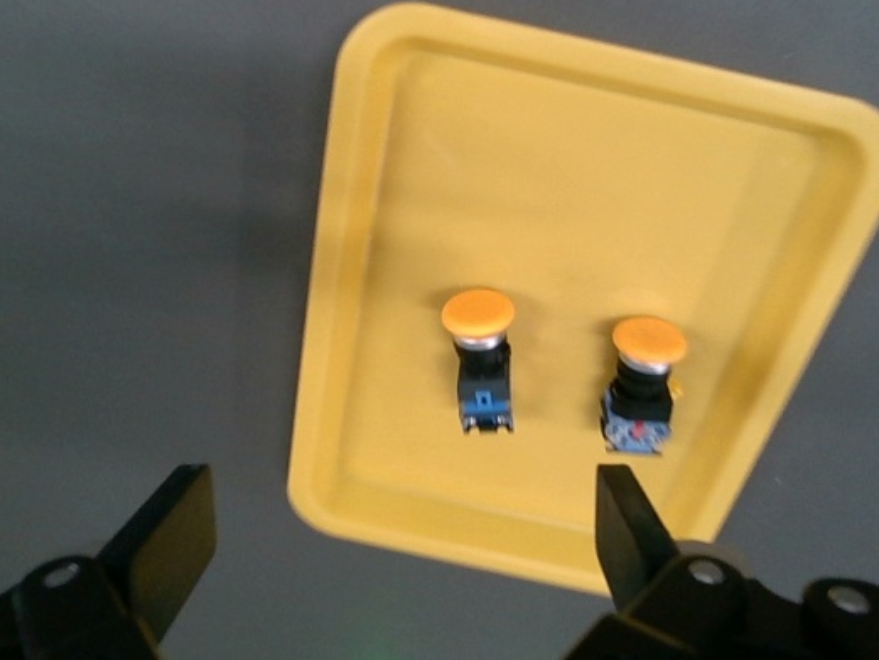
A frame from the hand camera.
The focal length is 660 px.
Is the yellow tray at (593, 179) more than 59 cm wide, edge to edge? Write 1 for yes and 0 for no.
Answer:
0
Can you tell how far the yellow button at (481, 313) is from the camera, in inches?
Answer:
13.9 in
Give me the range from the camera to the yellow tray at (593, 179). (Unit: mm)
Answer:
345 mm
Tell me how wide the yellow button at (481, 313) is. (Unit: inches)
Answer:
1.5 in
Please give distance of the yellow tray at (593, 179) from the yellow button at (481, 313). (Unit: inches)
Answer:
3.6 in
